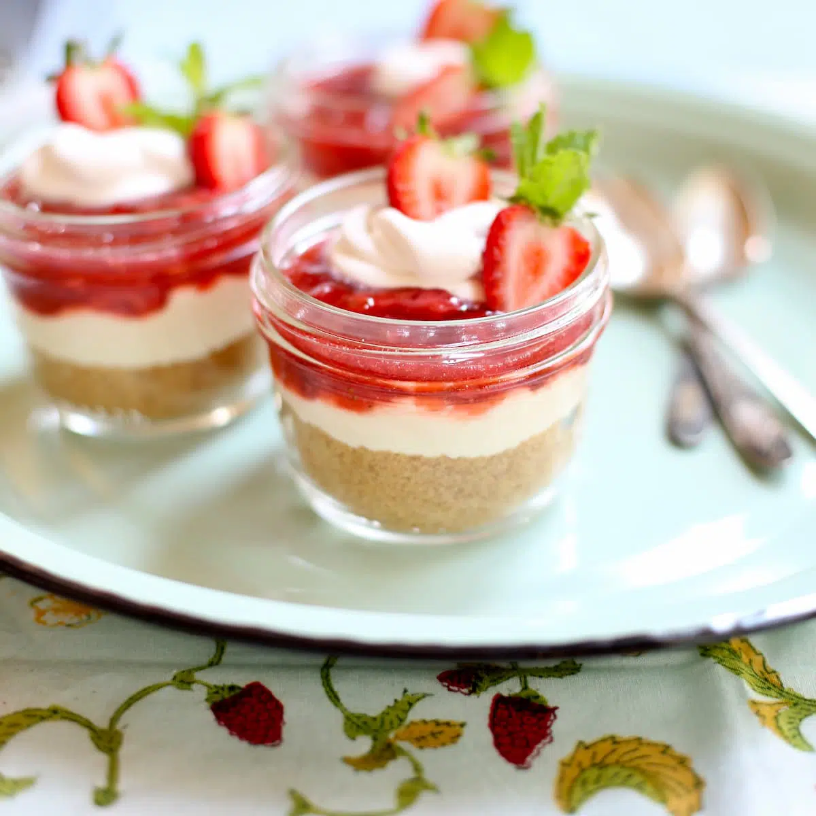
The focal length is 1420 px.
As seen in the photo, which lies farther from the camera: the glass jar dessert at 428,352 or the mint leaf sprig at 197,96? Reply in plain English. -> Between the glass jar dessert at 428,352 and the mint leaf sprig at 197,96, the greater distance from the camera belongs to the mint leaf sprig.
How broad is the sliced strawberry at 530,260? Reply in plain English. -> To grasp the sliced strawberry at 530,260, the gripper must open about 2.4 centimetres.
Compute the norm of the vector from the silver spoon at 712,257 to the whipped cream swirl at 415,248. Reply in plain English. -> As the crow flies, the silver spoon at 712,257 to the whipped cream swirl at 415,248 is 15.6 centimetres.
teleop here, will the glass jar dessert at 428,352 fit between the pads at 14 centimetres open? Return a boolean. -> true
Measure the width of the silver spoon at 712,257 from the image. Reply in plain English. -> To grasp the silver spoon at 712,257, the gripper must open about 3.2 centimetres.
Estimate the actual length of the mint leaf sprig at 197,96. Reply in plain English. -> The span of the mint leaf sprig at 197,96 along its longest direction is 3.4 centimetres.
